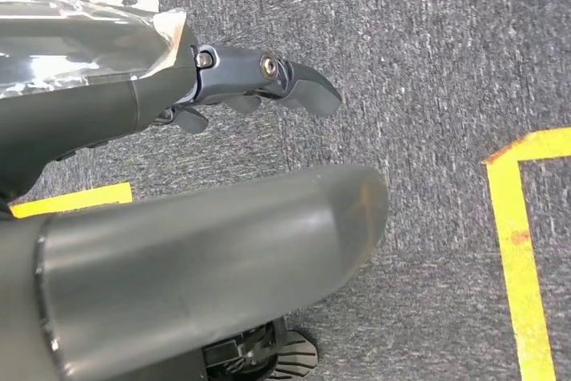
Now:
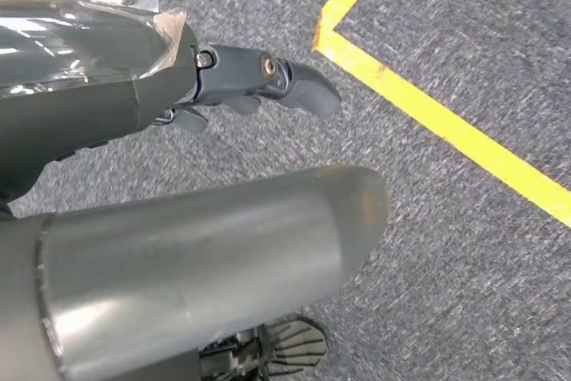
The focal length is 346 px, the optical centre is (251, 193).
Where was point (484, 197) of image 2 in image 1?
hidden
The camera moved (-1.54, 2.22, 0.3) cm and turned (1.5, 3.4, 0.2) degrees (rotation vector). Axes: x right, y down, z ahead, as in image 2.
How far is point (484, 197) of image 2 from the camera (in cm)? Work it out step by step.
Match in image 1: hidden, so can't triangulate
Estimated depth ≈ 46.7 cm
